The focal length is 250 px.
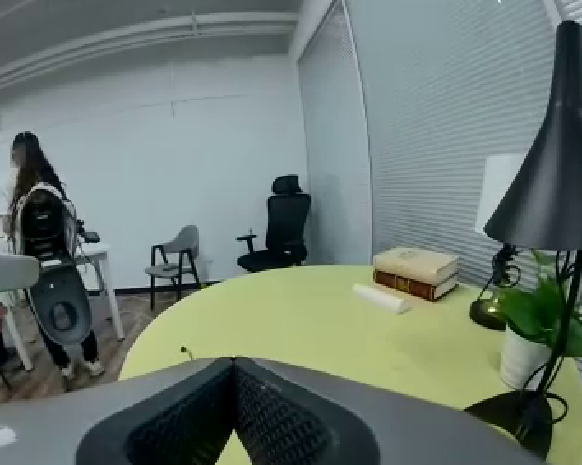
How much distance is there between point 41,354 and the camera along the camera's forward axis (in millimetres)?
1194

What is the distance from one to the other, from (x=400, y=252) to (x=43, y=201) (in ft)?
5.284

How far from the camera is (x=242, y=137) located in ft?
8.326

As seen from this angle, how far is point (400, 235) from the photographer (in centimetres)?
129.2

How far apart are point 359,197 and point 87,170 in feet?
9.234

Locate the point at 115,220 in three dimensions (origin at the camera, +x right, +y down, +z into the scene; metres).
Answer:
(-1.952, -0.132, 2.340)

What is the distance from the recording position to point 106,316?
1.916m

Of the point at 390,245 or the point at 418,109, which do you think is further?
the point at 390,245

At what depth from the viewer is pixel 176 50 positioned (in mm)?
2234

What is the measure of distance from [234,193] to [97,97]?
6.547 feet

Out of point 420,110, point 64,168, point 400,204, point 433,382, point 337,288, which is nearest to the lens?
point 433,382

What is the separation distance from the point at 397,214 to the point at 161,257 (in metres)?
2.220

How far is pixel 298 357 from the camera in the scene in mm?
467

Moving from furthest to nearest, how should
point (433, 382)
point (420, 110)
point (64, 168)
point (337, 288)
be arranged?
1. point (64, 168)
2. point (420, 110)
3. point (337, 288)
4. point (433, 382)

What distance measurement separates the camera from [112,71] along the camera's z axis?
207.0cm

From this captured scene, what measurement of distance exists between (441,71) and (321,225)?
1.654 metres

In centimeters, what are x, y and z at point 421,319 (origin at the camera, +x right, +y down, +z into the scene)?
(32.8, 21.1, 58.7)

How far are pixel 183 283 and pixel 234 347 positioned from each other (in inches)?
96.42

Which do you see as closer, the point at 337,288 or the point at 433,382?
the point at 433,382

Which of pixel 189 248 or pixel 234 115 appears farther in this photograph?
pixel 234 115

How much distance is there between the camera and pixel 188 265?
7.307 feet

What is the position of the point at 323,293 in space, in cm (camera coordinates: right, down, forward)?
(10.4, 19.1, 78.6)

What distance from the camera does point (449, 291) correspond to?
0.733m
